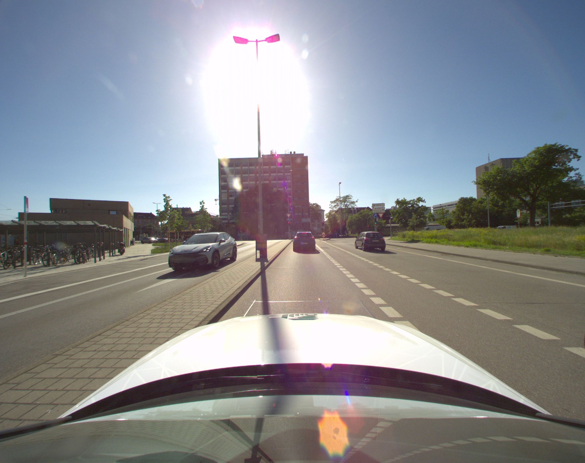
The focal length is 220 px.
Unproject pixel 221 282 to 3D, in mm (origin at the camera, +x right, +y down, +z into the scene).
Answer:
(-2134, 1455, 6251)

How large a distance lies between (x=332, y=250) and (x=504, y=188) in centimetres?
2749

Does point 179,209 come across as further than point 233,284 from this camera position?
Yes

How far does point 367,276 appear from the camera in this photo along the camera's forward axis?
24.6 feet

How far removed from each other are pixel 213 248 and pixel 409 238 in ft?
81.1

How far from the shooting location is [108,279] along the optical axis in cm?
812

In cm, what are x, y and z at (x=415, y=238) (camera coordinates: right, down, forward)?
(1348, 96, 2487)

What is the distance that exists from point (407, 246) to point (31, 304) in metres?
21.9

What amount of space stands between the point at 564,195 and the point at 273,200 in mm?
85747

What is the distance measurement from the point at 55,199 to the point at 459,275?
48.7 m

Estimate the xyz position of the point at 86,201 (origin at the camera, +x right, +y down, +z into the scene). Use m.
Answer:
(-33.01, -4.51, 34.33)

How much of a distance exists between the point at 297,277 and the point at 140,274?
22.0 feet

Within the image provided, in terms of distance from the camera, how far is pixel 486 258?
11256 millimetres

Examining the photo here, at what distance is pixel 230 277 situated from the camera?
672 cm

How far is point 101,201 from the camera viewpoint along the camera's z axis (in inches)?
1392

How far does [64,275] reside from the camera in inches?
363

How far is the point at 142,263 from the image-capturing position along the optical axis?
12543 millimetres

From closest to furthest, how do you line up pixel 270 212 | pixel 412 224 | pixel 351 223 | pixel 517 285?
pixel 517 285 < pixel 412 224 < pixel 351 223 < pixel 270 212

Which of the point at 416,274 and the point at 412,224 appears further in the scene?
the point at 412,224

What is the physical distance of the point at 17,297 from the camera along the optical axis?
598cm

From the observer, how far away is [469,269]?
867 cm

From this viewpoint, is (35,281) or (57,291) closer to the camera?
(57,291)

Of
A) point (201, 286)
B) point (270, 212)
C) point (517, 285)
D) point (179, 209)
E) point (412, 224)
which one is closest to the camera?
point (201, 286)
